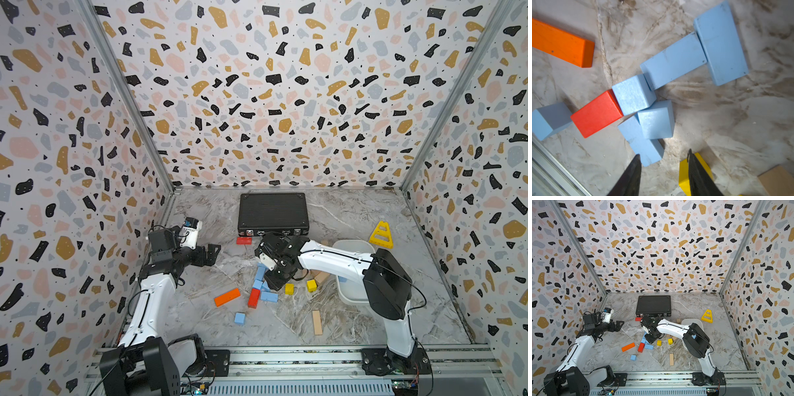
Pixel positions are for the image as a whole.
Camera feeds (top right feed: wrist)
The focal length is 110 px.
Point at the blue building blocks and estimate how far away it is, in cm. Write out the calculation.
Pixel: (632, 94)
Opposite edges: (618, 102), (649, 88)
Size in the image = √((649 - 618)² + (102 - 88)²) = 34 px
Physical size ≈ 3.3 cm
Distance from the camera = focal length × physical size / size in the image = 110 × 3.3 / 34 = 10.7 cm
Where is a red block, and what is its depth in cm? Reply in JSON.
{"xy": [595, 113], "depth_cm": 11.5}
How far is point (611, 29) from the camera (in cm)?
12.2
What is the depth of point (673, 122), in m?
0.126
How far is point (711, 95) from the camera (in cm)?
12.1
